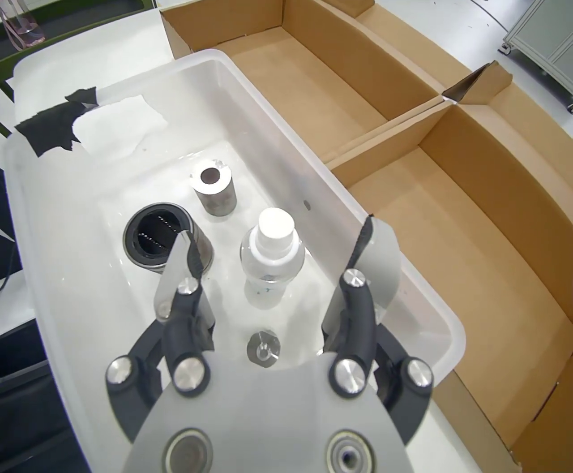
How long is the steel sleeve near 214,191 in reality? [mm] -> Best guess, 59 millimetres.
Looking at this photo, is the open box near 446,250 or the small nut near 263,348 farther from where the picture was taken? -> the open box
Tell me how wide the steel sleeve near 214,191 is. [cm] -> It measures about 3.4 centimetres.
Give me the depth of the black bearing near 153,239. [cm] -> The depth is 17.9 centimetres.
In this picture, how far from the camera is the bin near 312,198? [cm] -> 17.2 centimetres or so.
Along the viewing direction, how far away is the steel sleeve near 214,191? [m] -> Estimated at 0.191 metres.
